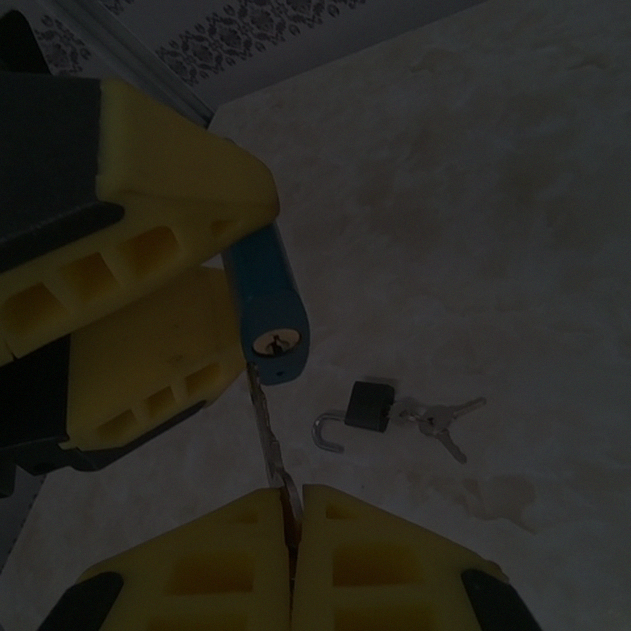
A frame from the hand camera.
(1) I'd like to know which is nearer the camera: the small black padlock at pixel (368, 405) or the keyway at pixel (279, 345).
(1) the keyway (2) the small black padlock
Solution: (1)
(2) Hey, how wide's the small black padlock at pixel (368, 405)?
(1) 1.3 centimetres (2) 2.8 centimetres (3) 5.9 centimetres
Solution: (2)
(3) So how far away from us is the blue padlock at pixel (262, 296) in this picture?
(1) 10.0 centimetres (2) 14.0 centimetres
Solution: (1)
